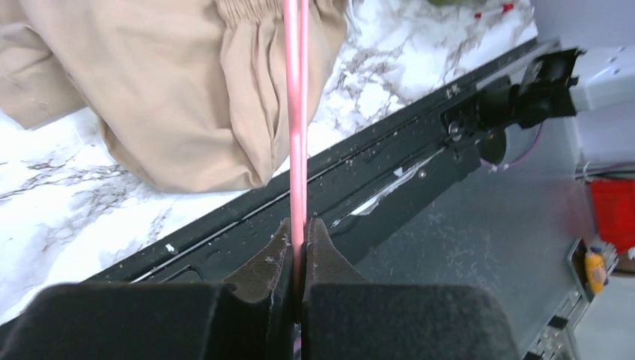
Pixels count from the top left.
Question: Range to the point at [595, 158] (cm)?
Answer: About 71.9 cm

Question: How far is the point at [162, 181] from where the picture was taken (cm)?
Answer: About 28.4 cm

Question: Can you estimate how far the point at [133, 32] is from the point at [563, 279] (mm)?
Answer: About 867 mm

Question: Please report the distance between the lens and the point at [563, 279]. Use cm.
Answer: About 69.0 cm

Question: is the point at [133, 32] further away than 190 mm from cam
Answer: Yes

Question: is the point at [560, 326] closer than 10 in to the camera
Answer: No

